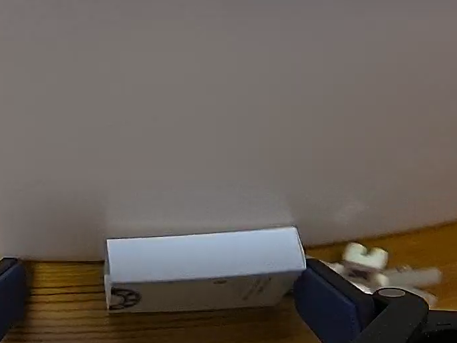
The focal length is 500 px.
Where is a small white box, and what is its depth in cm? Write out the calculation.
Pixel: (231, 268)
Opposite edges: (103, 278), (305, 264)
Span in the image = sqrt((305 - 103)**2 + (278 - 264)**2) = 202 px
Physical span ~ 5.9 cm
Depth = focal length * physical span / span in the image = 500 * 5.9 / 202 = 14.6 cm
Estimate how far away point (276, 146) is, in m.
0.12
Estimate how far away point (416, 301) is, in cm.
9.1
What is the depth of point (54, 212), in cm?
13.5
